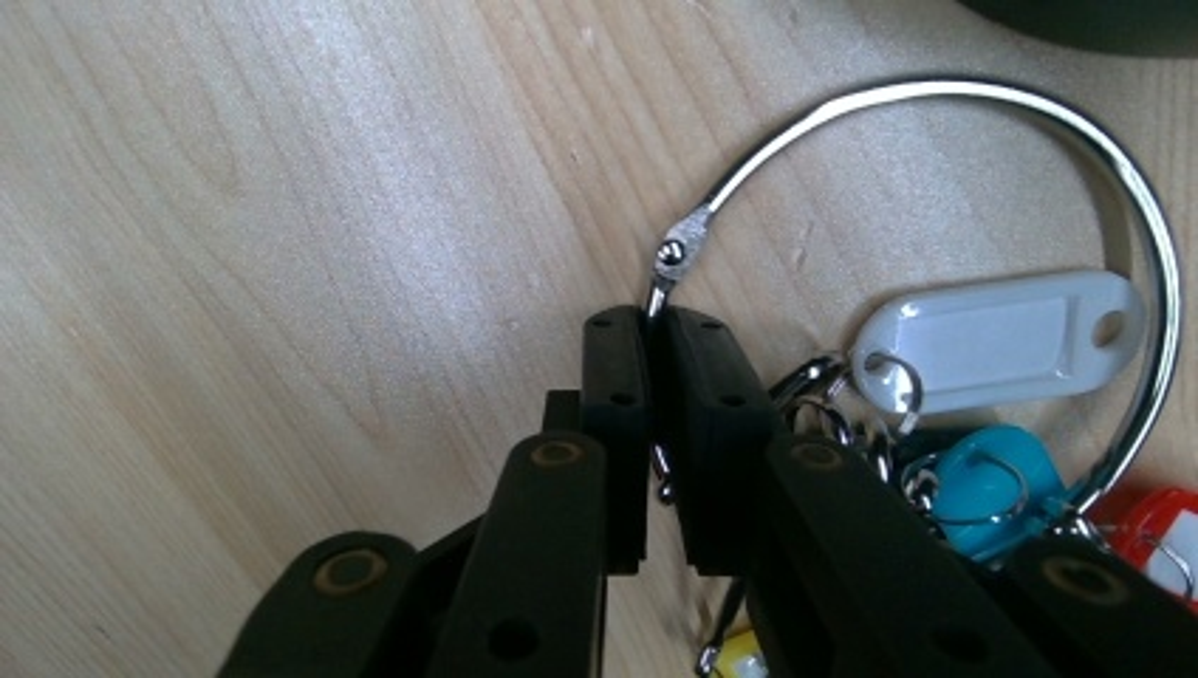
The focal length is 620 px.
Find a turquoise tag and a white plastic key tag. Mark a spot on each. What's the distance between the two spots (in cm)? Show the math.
Turquoise tag: pixel (990, 481), depth ≈ 9.9 cm
White plastic key tag: pixel (995, 340), depth ≈ 10.0 cm
Gap across the image ≈ 2.3 cm
Depth gap = 10.0 - 9.9 = 0.1 cm
Total distance = √(gap across the image² + depth gap²) = √(2.3² + 0.1²) = 2.3 cm
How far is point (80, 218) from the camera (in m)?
0.100
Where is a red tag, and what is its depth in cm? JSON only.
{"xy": [1165, 529], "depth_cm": 10.7}
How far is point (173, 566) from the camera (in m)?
0.124
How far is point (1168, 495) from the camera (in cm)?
10.7
